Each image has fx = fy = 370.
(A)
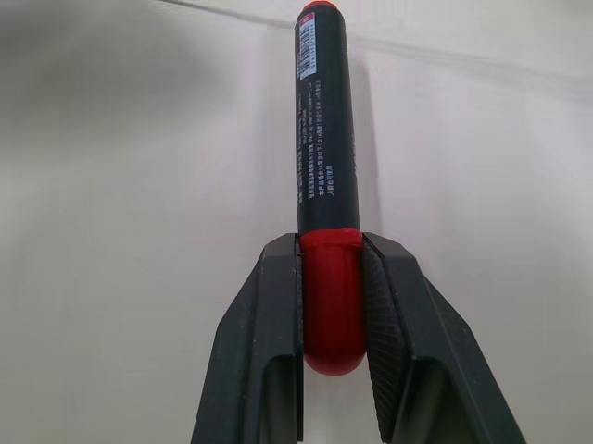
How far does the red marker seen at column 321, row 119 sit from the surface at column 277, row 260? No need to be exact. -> Close to 44 mm.
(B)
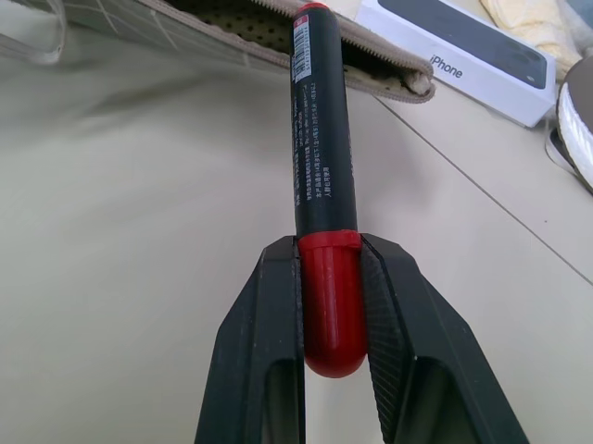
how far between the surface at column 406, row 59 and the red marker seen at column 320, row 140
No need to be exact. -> Best guess: 66 mm.
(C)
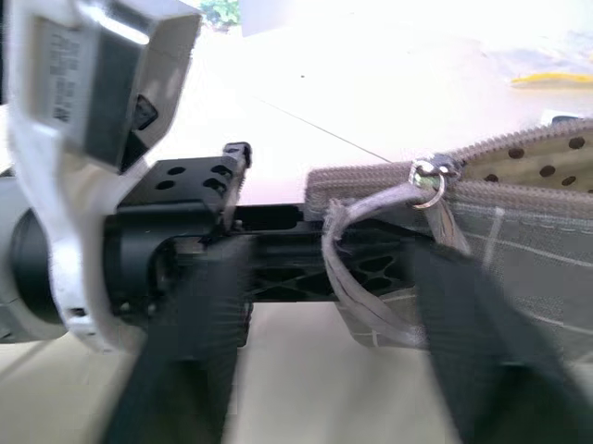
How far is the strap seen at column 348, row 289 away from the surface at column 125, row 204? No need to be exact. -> It's about 69 mm.
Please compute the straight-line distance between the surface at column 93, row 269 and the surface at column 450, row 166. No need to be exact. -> They're about 103 mm apart.
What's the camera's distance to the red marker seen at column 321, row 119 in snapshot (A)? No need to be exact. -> 100 mm or so.
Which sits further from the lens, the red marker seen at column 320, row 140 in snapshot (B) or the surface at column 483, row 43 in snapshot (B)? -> The surface at column 483, row 43 in snapshot (B).
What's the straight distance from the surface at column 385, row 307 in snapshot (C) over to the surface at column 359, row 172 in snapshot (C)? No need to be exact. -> Looks like 41 mm.
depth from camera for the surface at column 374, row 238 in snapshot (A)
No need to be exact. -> I'd estimate 91 mm.
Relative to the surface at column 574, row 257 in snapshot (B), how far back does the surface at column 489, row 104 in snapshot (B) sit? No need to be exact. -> By about 74 mm.
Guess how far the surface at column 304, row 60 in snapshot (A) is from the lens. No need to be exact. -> Roughly 109 mm.
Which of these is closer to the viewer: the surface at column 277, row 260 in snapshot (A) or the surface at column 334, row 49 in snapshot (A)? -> The surface at column 277, row 260 in snapshot (A) is closer to the camera.
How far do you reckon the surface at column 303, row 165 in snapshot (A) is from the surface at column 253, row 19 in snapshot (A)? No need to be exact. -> Looks like 116 mm.
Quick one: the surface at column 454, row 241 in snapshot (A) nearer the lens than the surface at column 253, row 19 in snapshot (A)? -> yep
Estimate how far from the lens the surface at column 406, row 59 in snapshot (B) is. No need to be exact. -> 139 mm.
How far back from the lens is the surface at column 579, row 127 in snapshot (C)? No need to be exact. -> It's roughly 106 mm from the lens.
